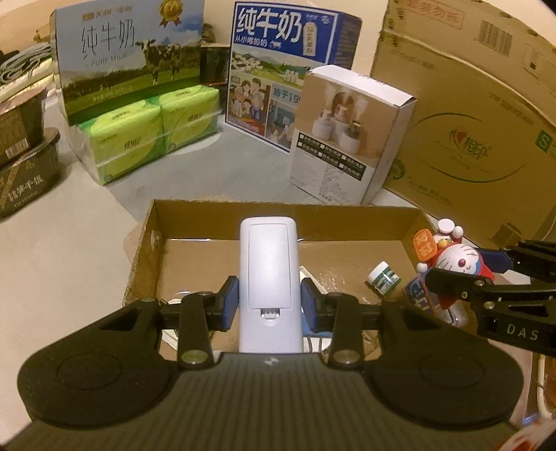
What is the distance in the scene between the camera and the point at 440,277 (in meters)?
0.152

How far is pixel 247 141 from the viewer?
49.9cm

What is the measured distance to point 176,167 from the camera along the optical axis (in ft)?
1.336

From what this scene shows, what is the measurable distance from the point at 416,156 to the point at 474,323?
0.287 metres

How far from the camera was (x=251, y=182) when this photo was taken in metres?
0.404

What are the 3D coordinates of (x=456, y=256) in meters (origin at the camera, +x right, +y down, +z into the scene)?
(0.136, 0.027, 0.154)

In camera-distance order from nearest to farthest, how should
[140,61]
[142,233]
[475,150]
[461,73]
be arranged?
[142,233]
[461,73]
[475,150]
[140,61]

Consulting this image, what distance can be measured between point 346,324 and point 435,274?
0.121 meters

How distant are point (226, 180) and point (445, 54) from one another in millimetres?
401

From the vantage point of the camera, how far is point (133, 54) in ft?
1.032

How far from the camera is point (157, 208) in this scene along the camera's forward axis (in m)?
0.259

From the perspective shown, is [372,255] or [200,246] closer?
[200,246]

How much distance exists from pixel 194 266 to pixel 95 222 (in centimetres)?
16.8

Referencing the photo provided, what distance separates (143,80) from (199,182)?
216 millimetres

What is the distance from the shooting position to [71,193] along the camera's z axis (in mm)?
329

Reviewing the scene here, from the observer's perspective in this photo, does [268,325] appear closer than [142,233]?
Yes

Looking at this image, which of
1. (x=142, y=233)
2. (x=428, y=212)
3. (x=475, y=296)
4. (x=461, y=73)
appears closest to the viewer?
(x=475, y=296)

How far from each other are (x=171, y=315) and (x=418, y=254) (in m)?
0.188

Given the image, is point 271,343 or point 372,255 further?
point 372,255

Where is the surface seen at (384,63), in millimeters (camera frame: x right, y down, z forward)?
(182, -251, 331)

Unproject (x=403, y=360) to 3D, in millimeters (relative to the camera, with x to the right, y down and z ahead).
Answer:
(34, 37, 53)

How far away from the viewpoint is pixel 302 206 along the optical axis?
0.281m

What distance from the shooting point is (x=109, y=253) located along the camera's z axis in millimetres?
270
